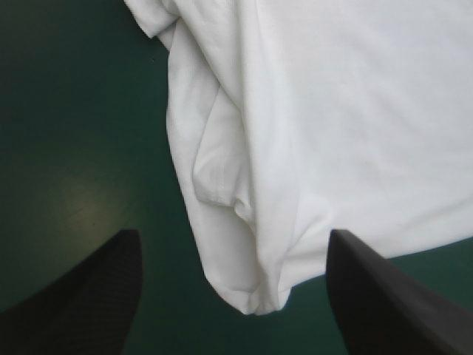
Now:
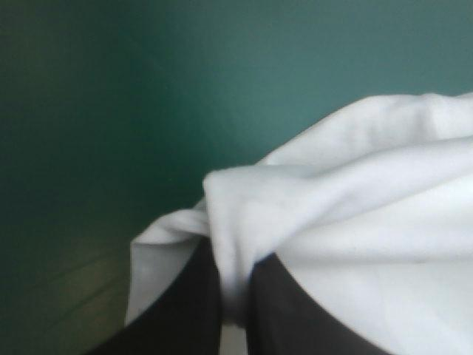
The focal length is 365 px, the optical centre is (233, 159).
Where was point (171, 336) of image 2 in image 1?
on the gripper
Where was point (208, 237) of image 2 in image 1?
on the gripper
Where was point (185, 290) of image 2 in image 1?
on the gripper
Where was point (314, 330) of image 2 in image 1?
on the gripper
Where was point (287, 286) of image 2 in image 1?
on the gripper
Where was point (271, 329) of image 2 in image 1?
on the gripper
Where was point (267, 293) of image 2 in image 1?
on the gripper
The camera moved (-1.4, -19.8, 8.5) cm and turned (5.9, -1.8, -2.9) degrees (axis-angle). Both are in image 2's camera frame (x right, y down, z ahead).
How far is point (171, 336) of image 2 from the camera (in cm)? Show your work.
Same point in image 1: it moves with the camera, so can't triangulate
Depth by eye ≈ 6.3 cm
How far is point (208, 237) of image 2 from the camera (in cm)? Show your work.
Same point in image 1: it moves with the camera, so can't triangulate
Depth by eye ≈ 10.8 cm
